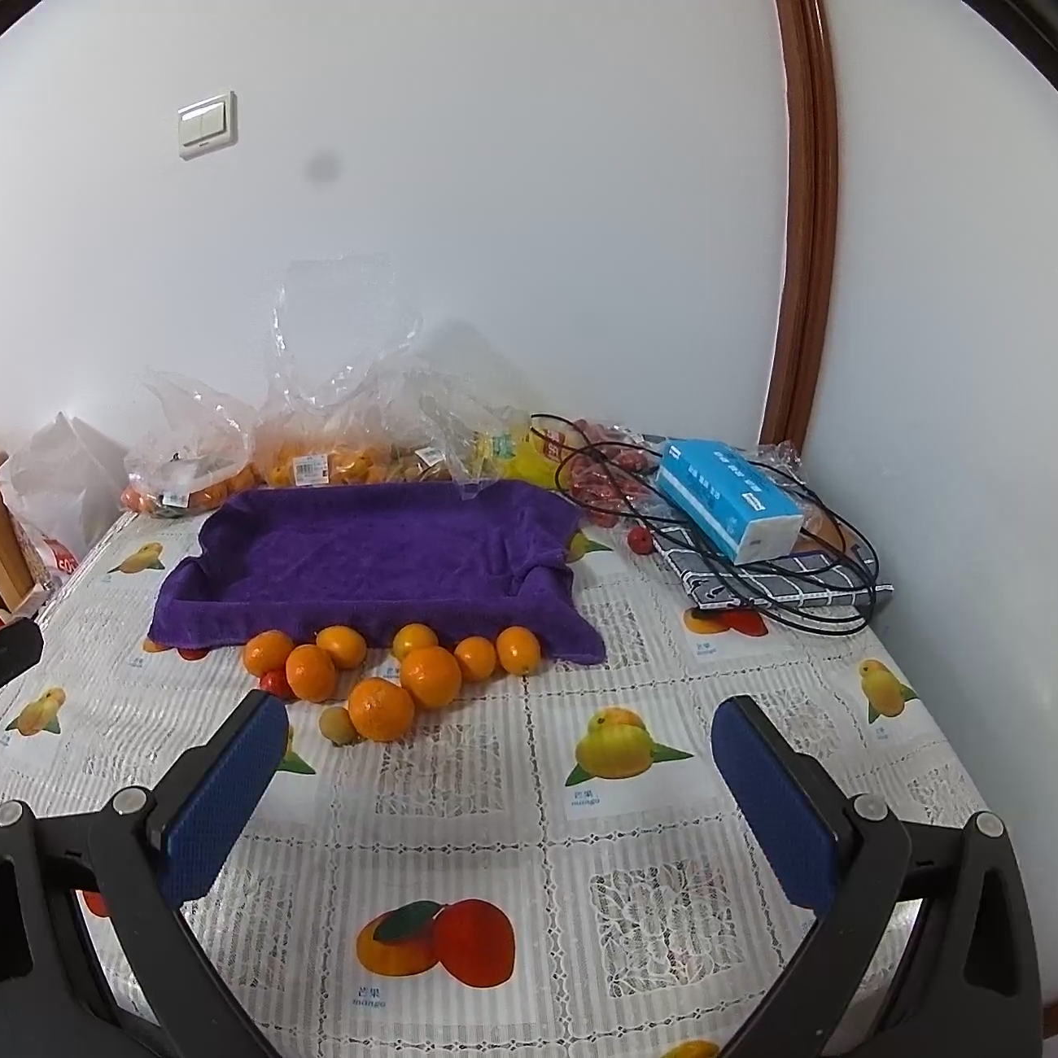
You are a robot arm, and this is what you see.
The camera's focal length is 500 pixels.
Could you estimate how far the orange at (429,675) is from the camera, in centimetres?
Estimated at 32.2 cm.

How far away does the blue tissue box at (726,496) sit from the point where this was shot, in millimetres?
The blue tissue box at (726,496) sits about 451 mm away.

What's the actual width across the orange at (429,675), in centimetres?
Maybe 3.8 cm.

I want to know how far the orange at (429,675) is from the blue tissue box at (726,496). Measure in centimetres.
My estimate is 32.6 cm.

